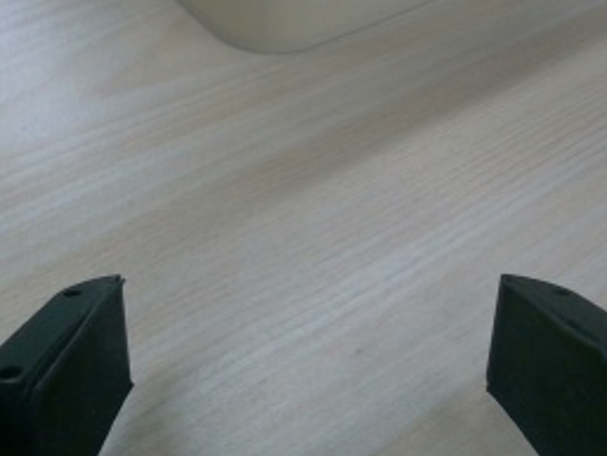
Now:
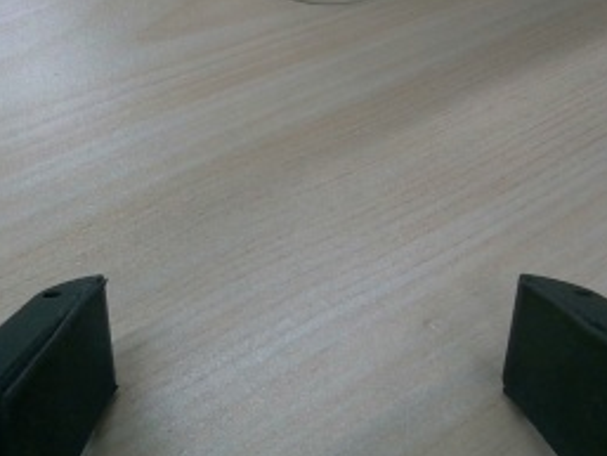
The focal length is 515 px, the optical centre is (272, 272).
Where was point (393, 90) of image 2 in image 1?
[335, 134]
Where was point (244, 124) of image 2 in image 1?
[196, 170]
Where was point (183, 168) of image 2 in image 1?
[138, 214]
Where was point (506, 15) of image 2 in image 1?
[442, 59]
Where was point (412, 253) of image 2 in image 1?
[347, 288]
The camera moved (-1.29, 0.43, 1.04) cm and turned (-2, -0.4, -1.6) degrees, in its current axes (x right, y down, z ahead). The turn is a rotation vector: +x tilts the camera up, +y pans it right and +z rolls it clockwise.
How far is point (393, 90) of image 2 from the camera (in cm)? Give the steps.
In image 1: (335, 134)
Lens distortion: small
With the camera's turn undone = (335, 134) rotated by (2, 0.4, 1.6) degrees = (343, 116)
Disparity in x = 343 - 393 = -50 px
Pixels from centre = 343 - 272 = 71 px
Depth = (focal length * move right - pixels from centre * move ahead) / disparity = (515 * (-1.29) - 71 * 1.04) / (-50) = (-664.35 - 73.84) / (-50) = -738.19 / (-50) = 14.8 cm
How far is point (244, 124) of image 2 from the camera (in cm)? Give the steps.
In image 1: (196, 170)
Lens distortion: small
With the camera's turn undone = (196, 170) rotated by (2, 0.4, 1.6) degrees = (202, 149)
Disparity in x = 202 - 244 = -42 px
Pixels from centre = 202 - 272 = -70 px
Depth = (focal length * move right - pixels from centre * move ahead) / disparity = (515 * (-1.29) - (-70) * 1.04) / (-42) = (-664.35 - (-72.8)) / (-42) = -591.55 / (-42) = 14.1 cm
